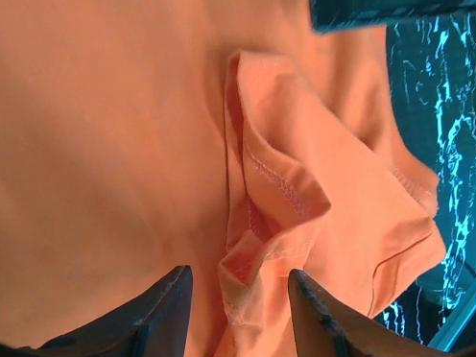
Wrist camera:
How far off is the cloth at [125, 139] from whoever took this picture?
14.1 cm
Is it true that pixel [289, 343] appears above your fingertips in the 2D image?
no
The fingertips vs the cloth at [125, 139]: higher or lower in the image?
lower
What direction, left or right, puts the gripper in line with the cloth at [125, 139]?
left
